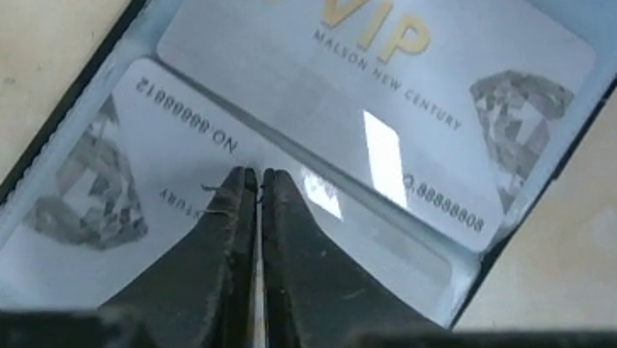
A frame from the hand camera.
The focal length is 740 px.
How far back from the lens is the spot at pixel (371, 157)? 16.2 centimeters.
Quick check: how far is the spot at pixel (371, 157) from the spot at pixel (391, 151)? Approximately 0.5 centimeters.
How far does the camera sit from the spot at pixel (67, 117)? Close to 15.5 centimeters.
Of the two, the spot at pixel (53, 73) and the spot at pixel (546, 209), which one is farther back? The spot at pixel (546, 209), by depth.
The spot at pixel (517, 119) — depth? Around 16.6 centimeters.
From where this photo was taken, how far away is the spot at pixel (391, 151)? It's 16.2 centimeters away.
